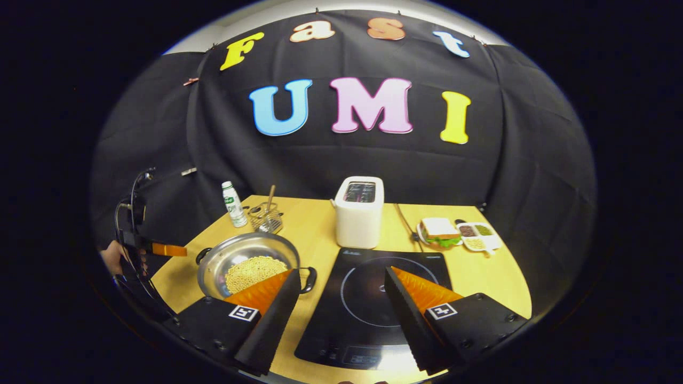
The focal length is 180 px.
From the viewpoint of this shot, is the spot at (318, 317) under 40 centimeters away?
yes
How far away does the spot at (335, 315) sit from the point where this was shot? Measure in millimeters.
approximately 249 millimeters
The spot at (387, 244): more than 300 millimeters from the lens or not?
yes
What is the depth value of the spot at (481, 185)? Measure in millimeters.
approximately 778 millimeters
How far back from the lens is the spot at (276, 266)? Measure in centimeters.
approximately 38 centimeters
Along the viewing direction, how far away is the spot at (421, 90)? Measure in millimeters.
approximately 608 millimeters
